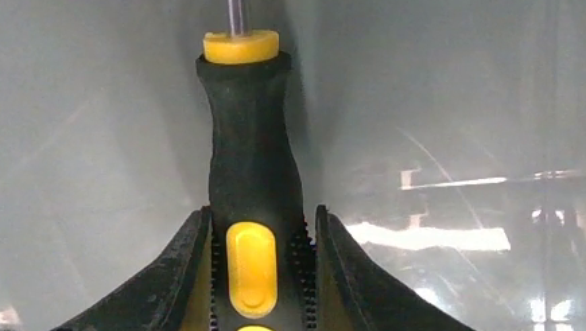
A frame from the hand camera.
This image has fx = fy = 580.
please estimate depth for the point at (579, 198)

0.157 meters

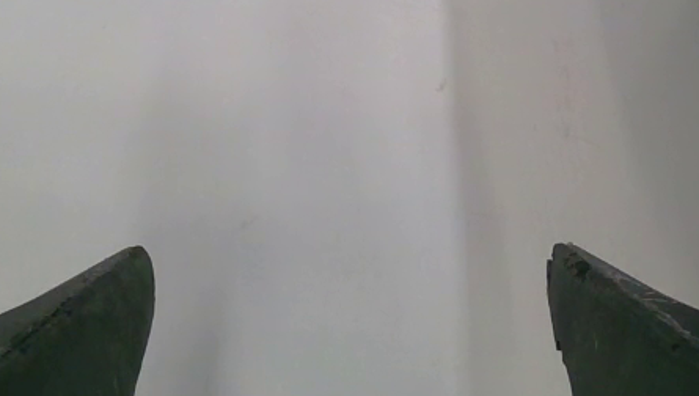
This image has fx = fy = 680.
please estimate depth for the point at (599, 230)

0.276 meters

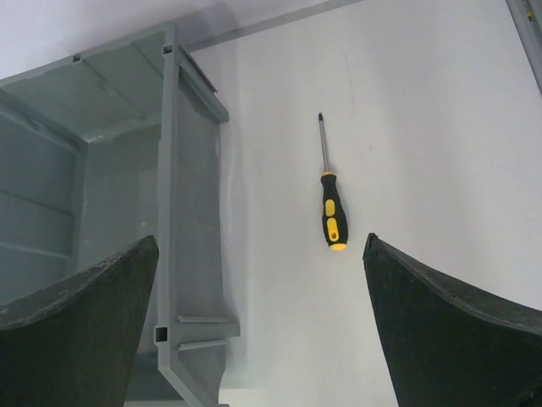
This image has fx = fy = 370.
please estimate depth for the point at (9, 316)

0.073 meters

